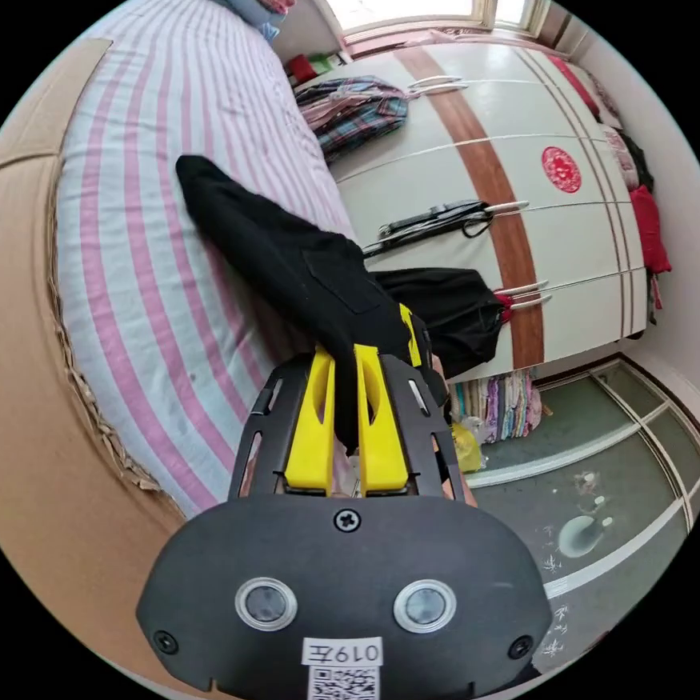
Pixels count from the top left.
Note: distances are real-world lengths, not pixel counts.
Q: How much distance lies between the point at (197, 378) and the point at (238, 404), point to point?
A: Roughly 0.05 m in a straight line.
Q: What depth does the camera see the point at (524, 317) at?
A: 1.26 m from the camera.
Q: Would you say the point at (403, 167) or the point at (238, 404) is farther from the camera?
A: The point at (403, 167) sits farther back.
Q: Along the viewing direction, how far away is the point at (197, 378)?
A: Roughly 0.17 m.
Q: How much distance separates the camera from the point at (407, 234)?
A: 1.31 m or so.
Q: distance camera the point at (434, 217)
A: 1.22 m.
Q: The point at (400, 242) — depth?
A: That's 1.35 m.
